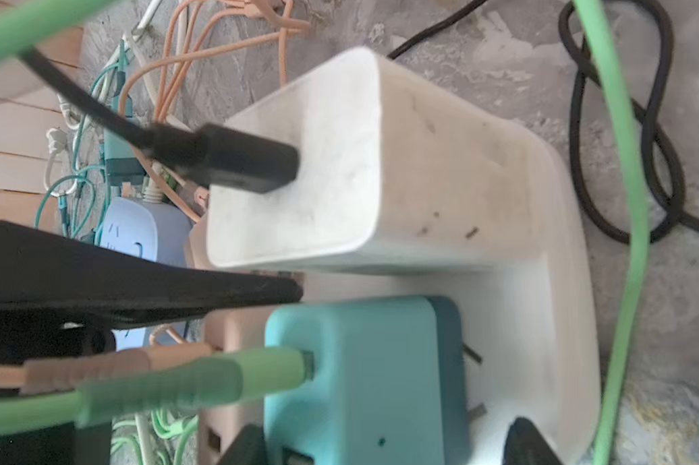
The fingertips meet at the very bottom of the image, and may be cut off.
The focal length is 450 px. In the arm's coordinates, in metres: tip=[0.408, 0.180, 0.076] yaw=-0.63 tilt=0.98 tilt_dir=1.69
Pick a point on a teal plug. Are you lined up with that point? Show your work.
Teal plug: pixel (368, 436)
Spot straight below the gripper: (370, 448)
Gap right in the picture ≈ 0.003 m
Gap up in the picture ≈ 0.004 m
Picture right, in the arm's axes = (cos(yaw), sin(yaw)) = (cos(-0.63), sin(-0.63)) = (0.808, -0.589)
Picture up, in the arm's axes = (-sin(yaw), cos(yaw)) = (0.589, 0.808)
Move = gap right × picture right + gap up × picture up = 0.003 × (0.808, -0.589) + 0.004 × (0.589, 0.808) = (0.005, 0.001) m
Goal = tip + move = (0.408, 0.180) + (0.005, 0.001) = (0.413, 0.181) m
Length of the move = √(0.005² + 0.001²) = 0.005 m
Lined up (within 0.02 m)? 0.005 < 0.02, so yes
